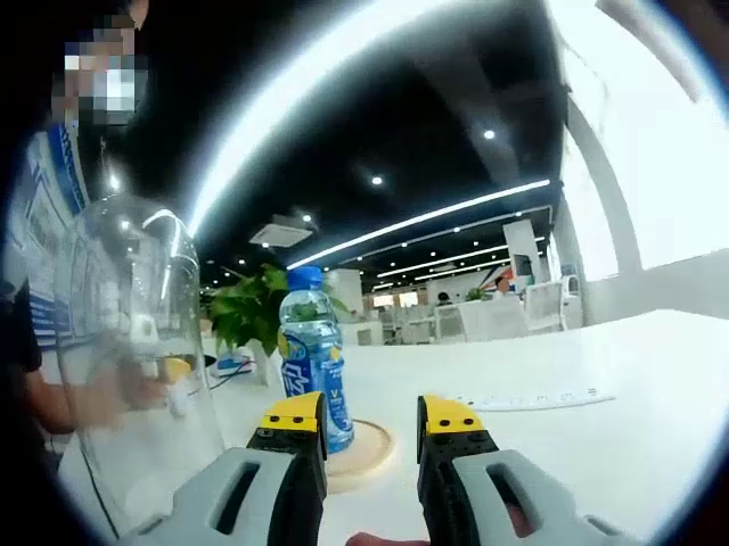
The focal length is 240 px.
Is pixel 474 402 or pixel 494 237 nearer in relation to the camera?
pixel 474 402

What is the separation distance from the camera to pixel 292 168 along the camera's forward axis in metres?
2.70

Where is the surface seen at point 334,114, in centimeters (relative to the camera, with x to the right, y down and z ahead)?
(-40.7, -169.7, 200.4)

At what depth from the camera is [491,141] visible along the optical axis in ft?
8.09

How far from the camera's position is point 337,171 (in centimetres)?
289.5

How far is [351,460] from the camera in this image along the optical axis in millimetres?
196

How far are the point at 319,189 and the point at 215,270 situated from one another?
12.109 ft

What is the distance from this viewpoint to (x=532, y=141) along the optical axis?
2.36m

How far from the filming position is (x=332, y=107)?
1.92 m

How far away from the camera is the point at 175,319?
12.6cm

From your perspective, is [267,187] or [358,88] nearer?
[358,88]

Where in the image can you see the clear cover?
[137,353]

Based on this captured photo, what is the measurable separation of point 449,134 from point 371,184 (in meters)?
1.32

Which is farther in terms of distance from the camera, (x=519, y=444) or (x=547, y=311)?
(x=547, y=311)

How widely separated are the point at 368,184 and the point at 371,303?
10.057 feet

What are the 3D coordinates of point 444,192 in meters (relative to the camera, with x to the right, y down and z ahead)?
(1.130, -1.414, 3.576)

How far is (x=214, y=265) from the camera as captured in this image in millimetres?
4844

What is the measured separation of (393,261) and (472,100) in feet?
13.86
